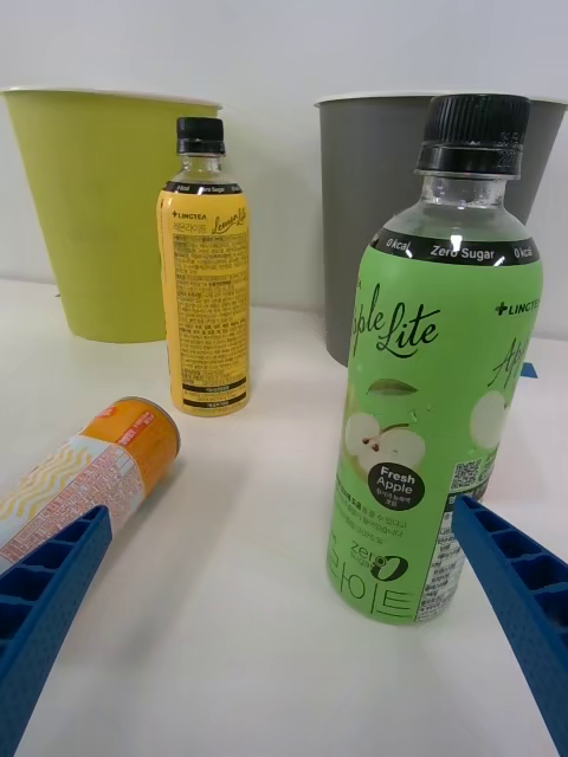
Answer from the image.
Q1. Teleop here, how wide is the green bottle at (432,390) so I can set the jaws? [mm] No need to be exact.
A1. 58 millimeters

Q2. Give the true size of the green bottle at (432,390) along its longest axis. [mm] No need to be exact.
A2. Best guess, 204 millimeters.

